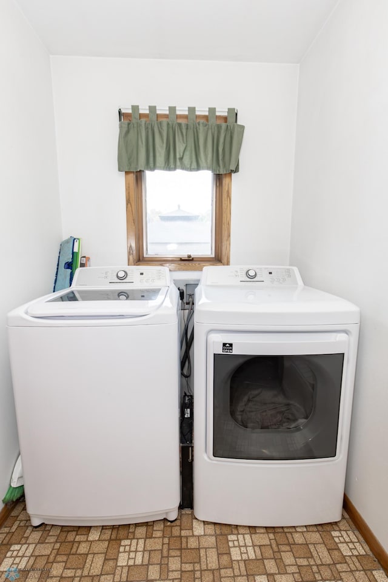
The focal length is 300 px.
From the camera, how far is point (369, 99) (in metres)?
1.31

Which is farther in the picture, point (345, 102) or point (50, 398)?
point (345, 102)

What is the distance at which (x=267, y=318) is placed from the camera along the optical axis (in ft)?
4.02

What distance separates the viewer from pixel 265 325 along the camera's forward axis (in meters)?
1.23

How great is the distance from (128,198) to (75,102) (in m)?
0.71

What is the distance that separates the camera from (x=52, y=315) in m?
1.23

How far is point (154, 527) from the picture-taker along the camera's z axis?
4.63 feet

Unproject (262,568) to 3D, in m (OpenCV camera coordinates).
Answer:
(0.28, 1.12, 1.22)

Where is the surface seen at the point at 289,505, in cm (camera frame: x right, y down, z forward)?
(44, 98, 138)

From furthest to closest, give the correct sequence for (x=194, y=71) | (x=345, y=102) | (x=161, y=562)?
(x=194, y=71), (x=345, y=102), (x=161, y=562)

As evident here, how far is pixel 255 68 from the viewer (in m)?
2.07

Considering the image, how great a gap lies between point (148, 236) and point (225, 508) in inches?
69.7

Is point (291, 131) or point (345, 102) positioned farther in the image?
point (291, 131)

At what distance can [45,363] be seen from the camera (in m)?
1.23

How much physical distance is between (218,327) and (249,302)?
0.18 m

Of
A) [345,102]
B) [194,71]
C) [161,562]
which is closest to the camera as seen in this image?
[161,562]

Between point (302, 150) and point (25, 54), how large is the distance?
174 centimetres

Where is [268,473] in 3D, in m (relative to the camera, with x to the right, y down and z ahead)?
(0.33, 0.81, 1.35)

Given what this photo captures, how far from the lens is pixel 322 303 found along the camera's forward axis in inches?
50.4

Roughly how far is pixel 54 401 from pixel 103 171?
1.56 meters

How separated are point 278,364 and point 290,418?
28 cm

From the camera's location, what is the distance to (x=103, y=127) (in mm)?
2076

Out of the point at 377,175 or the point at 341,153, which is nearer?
the point at 377,175
